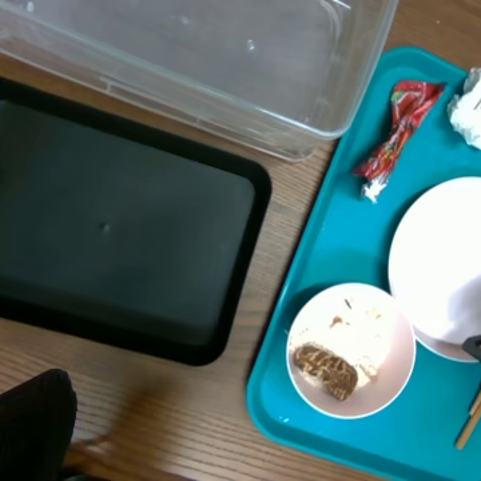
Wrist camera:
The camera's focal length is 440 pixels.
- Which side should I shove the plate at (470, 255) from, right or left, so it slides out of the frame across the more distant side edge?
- right
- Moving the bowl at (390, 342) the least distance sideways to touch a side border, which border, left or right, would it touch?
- right
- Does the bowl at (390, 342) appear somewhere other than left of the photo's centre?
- yes
